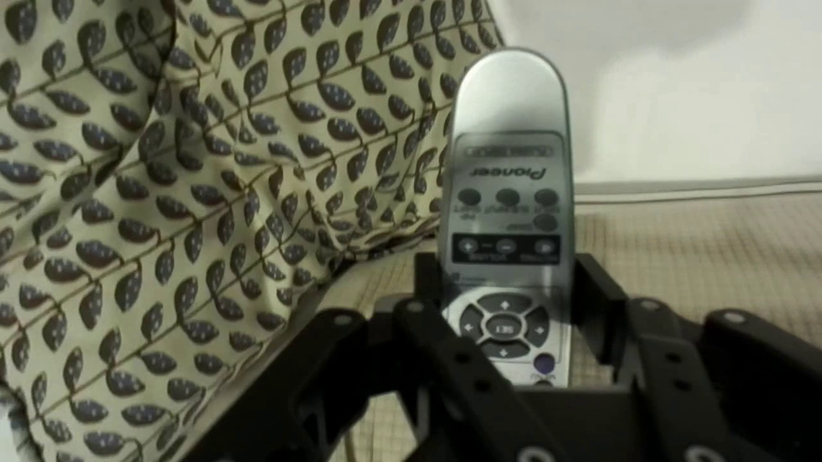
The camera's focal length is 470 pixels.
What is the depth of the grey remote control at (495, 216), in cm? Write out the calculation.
Physical span ≈ 4.2 cm
Edge pixels: (441, 214), (573, 219)
Apparent span = √((573 − 441)² + (219 − 214)²) = 132 px
Depth = focal length × physical span / apparent span = 470 × 4.2 / 132 = 15.0 cm
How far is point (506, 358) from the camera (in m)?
0.158
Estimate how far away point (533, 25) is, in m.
0.339
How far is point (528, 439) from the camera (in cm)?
7.3
